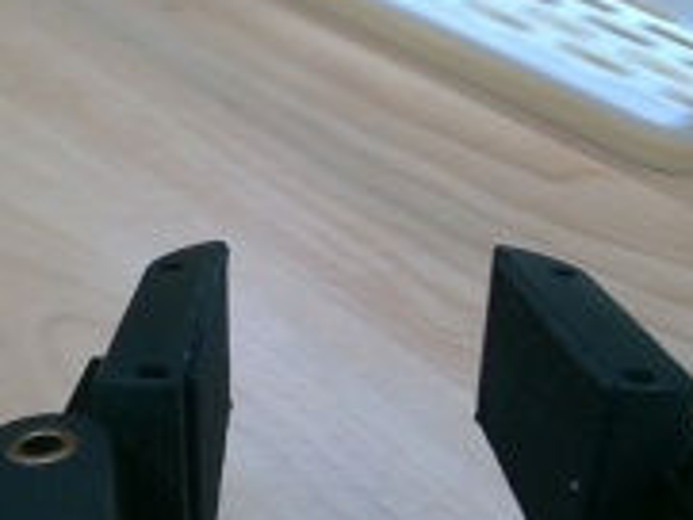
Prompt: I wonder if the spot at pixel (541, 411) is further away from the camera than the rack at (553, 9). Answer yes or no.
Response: no

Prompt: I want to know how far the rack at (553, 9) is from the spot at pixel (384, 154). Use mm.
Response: approximately 78 millimetres

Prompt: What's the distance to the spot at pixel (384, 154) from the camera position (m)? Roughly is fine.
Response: approximately 0.23 metres

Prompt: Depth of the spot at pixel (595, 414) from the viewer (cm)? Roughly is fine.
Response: approximately 8 centimetres

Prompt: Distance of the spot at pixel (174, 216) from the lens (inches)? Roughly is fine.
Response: approximately 8 inches

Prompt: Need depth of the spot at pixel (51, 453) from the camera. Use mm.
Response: approximately 70 millimetres

